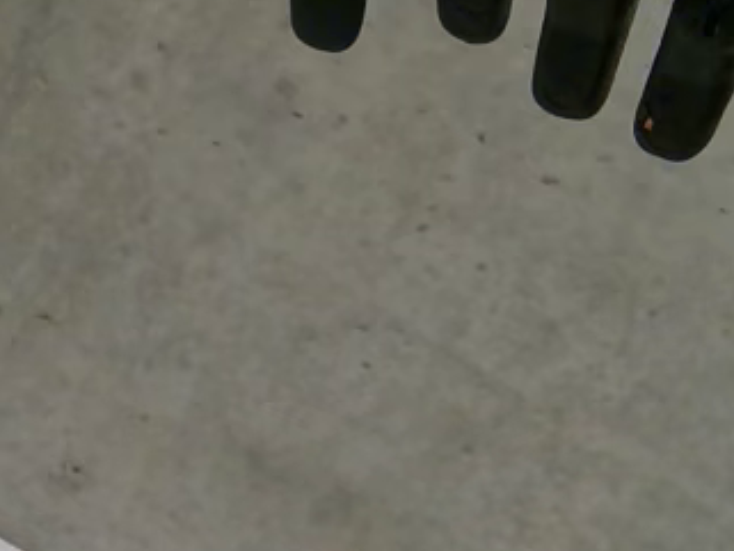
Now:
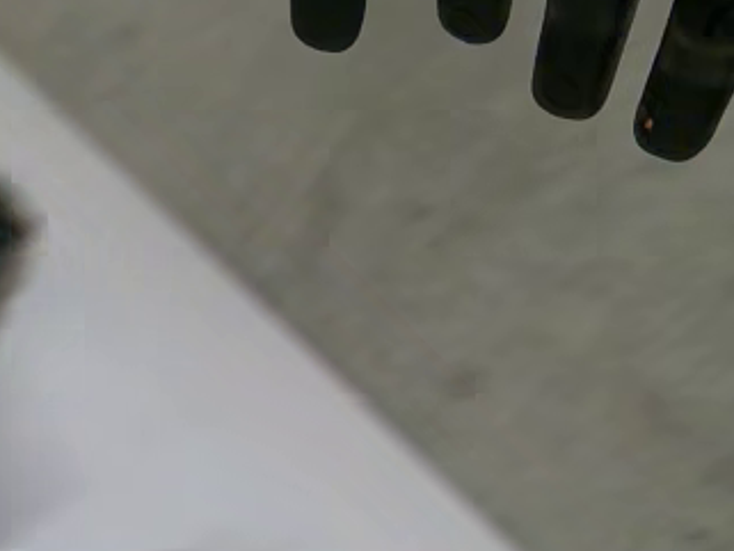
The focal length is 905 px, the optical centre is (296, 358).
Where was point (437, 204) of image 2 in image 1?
[9, 302]
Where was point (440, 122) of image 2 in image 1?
out of view
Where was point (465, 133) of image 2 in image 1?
[23, 227]
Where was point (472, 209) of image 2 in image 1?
[45, 301]
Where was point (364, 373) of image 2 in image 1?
out of view
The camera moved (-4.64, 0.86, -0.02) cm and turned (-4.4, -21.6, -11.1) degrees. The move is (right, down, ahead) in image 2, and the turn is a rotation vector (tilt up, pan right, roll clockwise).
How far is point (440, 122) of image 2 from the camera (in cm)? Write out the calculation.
Same point in image 1: out of view, so can't triangulate
Depth by eye ≈ 68.4 cm
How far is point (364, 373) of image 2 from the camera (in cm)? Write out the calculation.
Same point in image 1: out of view, so can't triangulate
Depth by eye ≈ 74.5 cm
